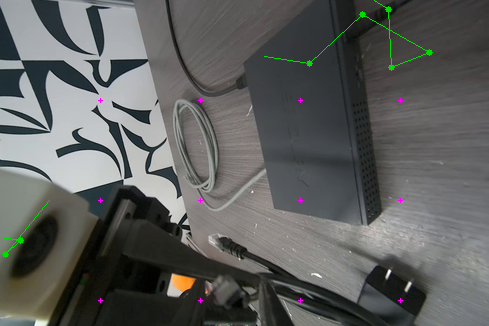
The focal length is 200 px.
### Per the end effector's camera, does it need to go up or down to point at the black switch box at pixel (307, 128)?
up

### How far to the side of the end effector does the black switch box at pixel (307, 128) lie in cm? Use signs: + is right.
6.7

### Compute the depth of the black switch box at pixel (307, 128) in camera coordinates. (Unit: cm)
17.1

